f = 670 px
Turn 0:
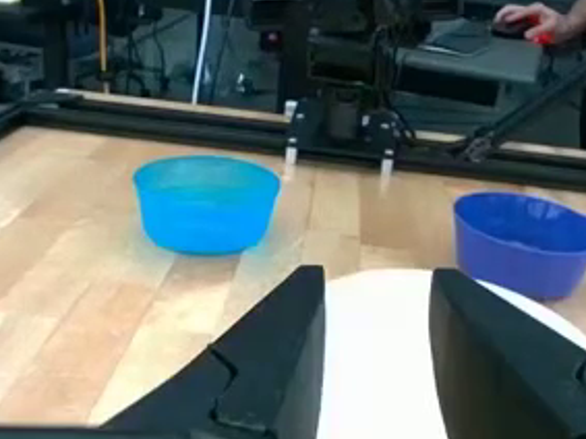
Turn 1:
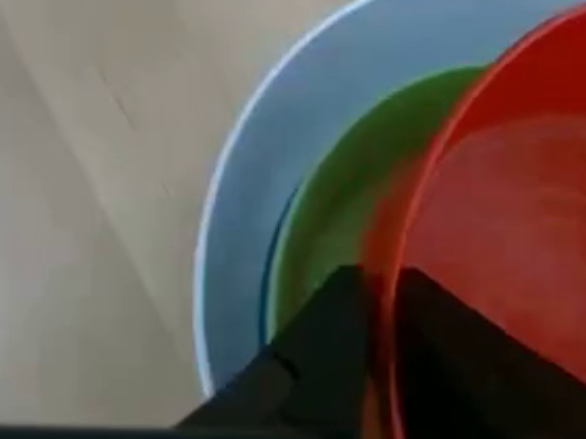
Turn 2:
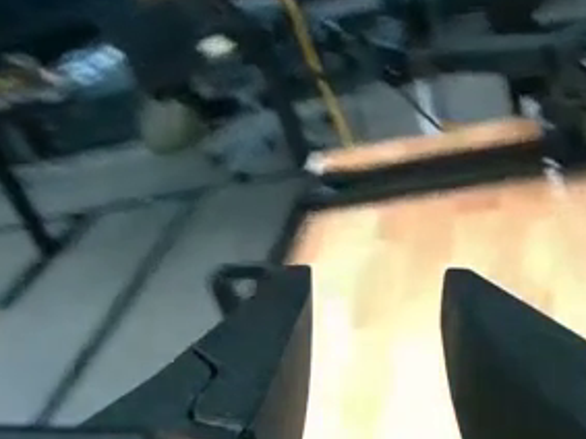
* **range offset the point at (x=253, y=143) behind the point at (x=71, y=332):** 33.8 inches
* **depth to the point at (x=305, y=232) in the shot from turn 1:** 5.6 inches
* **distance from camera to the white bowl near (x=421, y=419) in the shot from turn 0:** 14.1 inches
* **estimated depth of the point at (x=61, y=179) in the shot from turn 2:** 137.3 inches
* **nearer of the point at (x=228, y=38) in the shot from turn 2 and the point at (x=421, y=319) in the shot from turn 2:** the point at (x=421, y=319) in the shot from turn 2
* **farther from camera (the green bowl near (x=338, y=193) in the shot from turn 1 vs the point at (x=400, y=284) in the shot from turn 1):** the green bowl near (x=338, y=193) in the shot from turn 1
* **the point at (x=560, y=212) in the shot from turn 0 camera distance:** 21.2 inches
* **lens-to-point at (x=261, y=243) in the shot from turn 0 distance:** 21.3 inches
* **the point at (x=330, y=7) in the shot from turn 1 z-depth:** 8.2 inches
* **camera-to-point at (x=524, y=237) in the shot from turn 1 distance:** 5.4 inches
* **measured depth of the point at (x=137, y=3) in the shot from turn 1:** 7.7 inches
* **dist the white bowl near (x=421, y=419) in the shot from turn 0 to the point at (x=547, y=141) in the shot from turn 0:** 23.7 inches
